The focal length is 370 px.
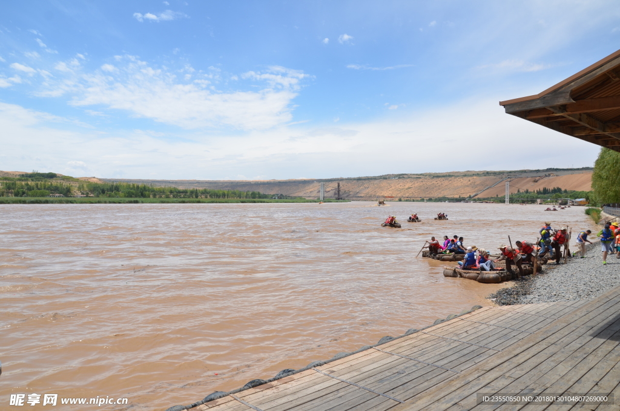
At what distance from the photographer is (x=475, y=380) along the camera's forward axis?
4.19 metres

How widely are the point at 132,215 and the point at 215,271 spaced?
41.2 meters

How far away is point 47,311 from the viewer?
984 cm

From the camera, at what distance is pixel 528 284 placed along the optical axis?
11.9 m

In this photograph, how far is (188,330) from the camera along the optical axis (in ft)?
28.5

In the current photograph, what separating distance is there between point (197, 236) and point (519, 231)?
26.7 metres

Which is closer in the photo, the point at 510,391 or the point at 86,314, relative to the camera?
the point at 510,391

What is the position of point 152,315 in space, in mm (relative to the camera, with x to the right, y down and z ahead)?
(-4111, 2876, 9633)

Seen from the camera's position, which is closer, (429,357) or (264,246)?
(429,357)

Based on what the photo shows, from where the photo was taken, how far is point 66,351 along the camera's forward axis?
7512 mm

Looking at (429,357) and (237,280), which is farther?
(237,280)

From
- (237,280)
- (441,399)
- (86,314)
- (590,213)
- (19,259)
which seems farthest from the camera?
(590,213)

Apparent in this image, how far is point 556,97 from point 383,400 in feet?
15.4

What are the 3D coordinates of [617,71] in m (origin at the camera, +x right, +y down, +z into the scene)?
(4.03, -1.76, 4.83)

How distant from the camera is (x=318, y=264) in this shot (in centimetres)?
1695

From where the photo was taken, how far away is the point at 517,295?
10.4 m

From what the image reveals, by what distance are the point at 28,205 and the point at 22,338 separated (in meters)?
88.3

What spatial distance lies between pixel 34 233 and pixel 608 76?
33755mm

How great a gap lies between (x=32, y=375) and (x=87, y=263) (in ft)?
35.5

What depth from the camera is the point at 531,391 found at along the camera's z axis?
387 cm

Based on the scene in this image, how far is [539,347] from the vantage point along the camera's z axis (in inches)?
200

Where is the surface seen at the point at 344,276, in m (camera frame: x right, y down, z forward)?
(1.35, 2.77, 14.48)

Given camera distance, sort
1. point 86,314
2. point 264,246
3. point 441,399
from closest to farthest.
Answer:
point 441,399
point 86,314
point 264,246
